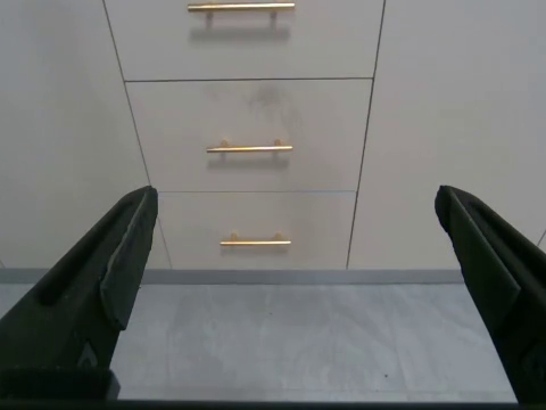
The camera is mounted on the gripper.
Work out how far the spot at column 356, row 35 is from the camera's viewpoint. I'd say 57.8 centimeters.
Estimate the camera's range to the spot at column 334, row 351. Its depth is about 82.6 centimeters.
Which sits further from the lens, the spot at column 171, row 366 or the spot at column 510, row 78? The spot at column 171, row 366 lies farther out.
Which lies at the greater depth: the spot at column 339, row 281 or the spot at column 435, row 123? The spot at column 339, row 281 lies farther out.
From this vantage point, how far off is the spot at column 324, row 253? I'd say 88.9 centimeters.
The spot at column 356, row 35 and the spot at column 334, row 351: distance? ~63.6 centimeters
